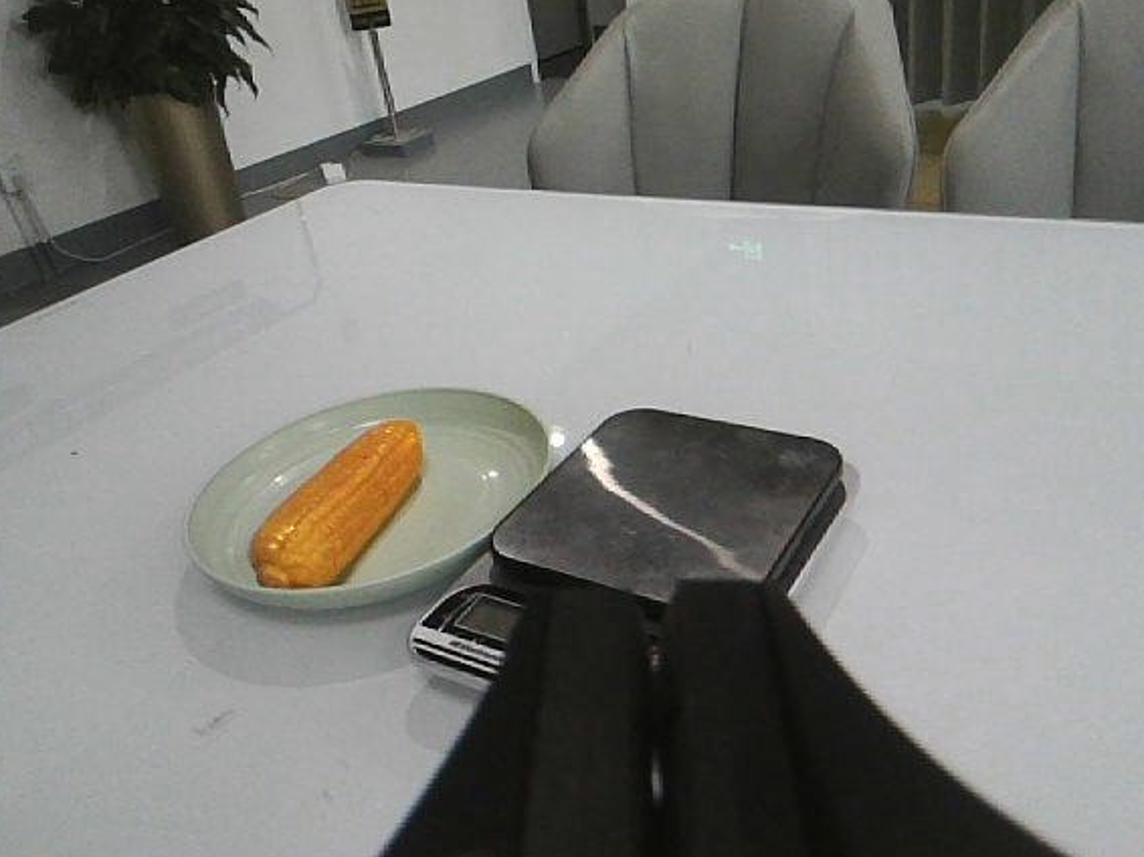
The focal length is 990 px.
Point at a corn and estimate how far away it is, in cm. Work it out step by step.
Location: (324, 524)
Opposite edges: (311, 477), (373, 538)
Span in the image = sqrt((373 - 311)^2 + (538 - 477)^2) = 87 px
Real span: about 4.5 cm
Depth = focal length * real span / span in the image = 990 * 4.5 / 87 = 51.2 cm
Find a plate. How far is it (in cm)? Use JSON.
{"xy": [486, 443], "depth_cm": 60.1}
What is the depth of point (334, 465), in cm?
52.8
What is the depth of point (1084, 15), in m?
1.041
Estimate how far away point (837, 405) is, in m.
0.613
